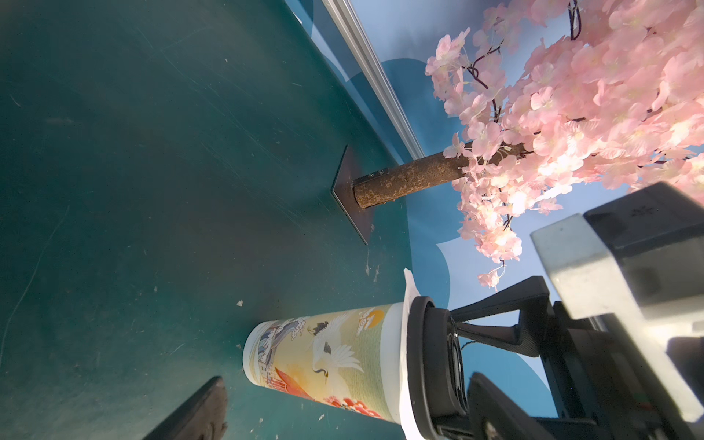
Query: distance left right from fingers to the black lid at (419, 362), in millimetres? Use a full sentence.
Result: To line the gripper up with the black lid at (419, 362), it needs to move 42 mm to the right.
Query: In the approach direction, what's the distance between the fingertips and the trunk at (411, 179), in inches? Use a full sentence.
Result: Along the gripper's pointing direction, the trunk at (411, 179) lies ahead of the fingertips by 14.1 in.
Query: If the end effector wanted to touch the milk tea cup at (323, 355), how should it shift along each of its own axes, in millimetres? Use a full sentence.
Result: Using the gripper's own axes, the move from the fingertips to the milk tea cup at (323, 355) is 19 mm to the left, 73 mm down and 63 mm forward.
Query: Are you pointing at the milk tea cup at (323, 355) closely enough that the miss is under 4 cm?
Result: no
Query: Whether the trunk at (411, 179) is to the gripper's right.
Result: yes
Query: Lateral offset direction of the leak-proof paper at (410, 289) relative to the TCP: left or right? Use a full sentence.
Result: The leak-proof paper at (410, 289) lies to the gripper's right.
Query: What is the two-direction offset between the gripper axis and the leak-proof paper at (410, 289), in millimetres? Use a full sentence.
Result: In the gripper's frame, pointing the fingers straight at the leak-proof paper at (410, 289) calls for a shift of 45 mm to the right and 31 mm down.
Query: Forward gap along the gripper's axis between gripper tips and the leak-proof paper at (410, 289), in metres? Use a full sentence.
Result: In the gripper's forward direction, the gap from the tips to the leak-proof paper at (410, 289) measures 0.082 m.
